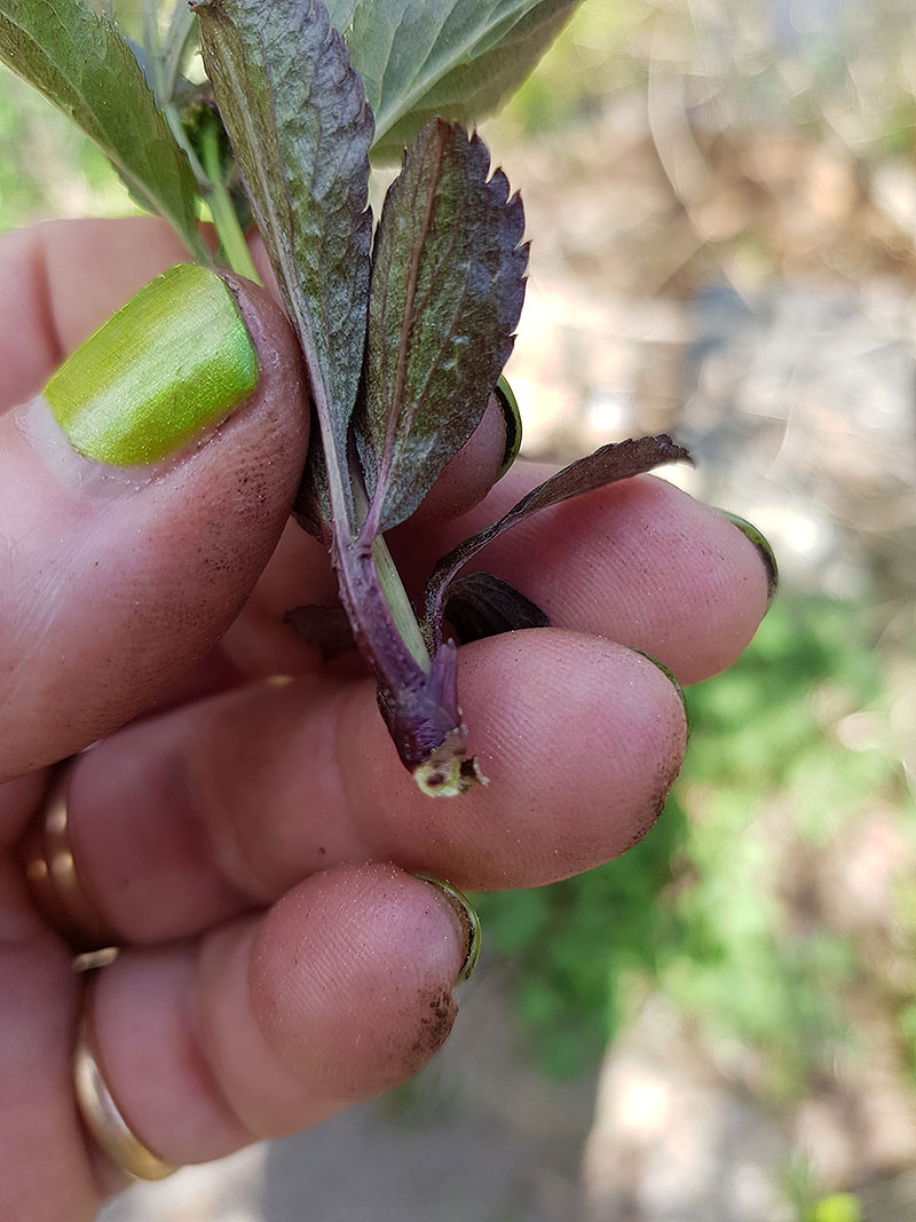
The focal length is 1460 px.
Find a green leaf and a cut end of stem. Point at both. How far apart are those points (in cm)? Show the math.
Green leaf: at (435, 314), depth ≈ 9.9 cm
Cut end of stem: at (450, 770), depth ≈ 9.8 cm
Offset in the image plane ≈ 3.1 cm
Depth offset = 9.9 − 9.8 = 0.1 cm
Straight-line distance = √(offset in the image plane² + depth offset²) = √(3.1² + 0.1²) = 3.1 cm
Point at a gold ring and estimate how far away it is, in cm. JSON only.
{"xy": [108, 1111], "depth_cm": 13.8}
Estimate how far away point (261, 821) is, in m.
0.14
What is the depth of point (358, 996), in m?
0.11
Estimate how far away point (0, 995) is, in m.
0.13
